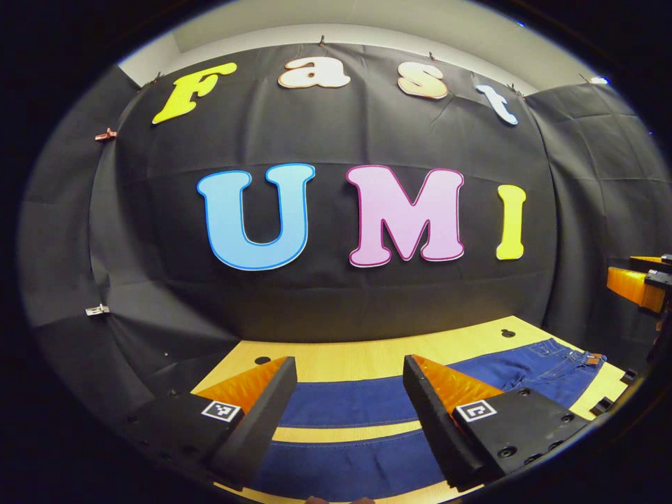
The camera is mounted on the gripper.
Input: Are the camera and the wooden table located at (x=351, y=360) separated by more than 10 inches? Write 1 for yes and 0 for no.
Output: 1
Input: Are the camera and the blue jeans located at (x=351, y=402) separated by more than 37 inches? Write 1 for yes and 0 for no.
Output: 0
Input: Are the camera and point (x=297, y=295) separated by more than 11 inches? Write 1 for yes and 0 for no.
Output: 1
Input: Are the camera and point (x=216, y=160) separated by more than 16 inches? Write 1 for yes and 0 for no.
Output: 1
